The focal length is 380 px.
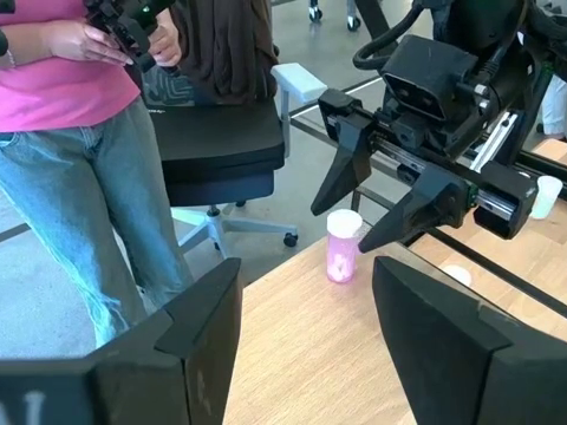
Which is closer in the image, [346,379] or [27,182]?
[346,379]

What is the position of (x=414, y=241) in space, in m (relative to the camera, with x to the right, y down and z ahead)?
(0.192, 0.043, 0.564)

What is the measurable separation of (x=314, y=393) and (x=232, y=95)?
1.26m

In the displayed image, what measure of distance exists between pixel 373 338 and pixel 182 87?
1.32 m

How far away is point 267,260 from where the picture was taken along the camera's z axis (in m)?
1.63

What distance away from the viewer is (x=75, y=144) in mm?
770

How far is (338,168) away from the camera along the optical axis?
1.000 ft

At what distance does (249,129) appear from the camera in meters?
1.24

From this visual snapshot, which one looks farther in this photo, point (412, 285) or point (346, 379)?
point (346, 379)

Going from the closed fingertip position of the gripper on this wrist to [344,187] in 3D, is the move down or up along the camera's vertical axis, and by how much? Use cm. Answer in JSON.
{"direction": "up", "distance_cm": 3.9}

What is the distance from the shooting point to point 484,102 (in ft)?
0.86

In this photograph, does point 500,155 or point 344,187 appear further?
point 500,155

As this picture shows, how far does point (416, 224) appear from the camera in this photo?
27.7 centimetres

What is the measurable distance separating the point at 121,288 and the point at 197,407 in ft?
3.25

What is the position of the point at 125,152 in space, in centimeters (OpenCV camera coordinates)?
(-36.0, -13.6, 85.6)

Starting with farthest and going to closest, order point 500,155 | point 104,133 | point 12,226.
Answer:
point 12,226, point 104,133, point 500,155

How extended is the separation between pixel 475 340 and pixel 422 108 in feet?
0.77

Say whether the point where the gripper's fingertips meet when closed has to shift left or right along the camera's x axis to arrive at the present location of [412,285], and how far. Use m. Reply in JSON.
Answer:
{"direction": "right", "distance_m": 0.021}

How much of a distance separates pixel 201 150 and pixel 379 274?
109.0 centimetres

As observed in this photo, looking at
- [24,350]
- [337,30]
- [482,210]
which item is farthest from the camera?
[337,30]

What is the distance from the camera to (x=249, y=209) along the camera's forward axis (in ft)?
6.22

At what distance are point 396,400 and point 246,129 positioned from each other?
108.5 cm

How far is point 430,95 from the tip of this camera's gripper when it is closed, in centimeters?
18.3

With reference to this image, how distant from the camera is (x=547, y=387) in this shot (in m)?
0.05

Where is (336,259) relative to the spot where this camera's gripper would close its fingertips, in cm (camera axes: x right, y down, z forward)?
(3.3, 2.0, 19.8)

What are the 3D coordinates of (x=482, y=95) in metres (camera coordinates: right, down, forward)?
(0.130, -0.077, 0.248)

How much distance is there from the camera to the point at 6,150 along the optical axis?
70.1 cm
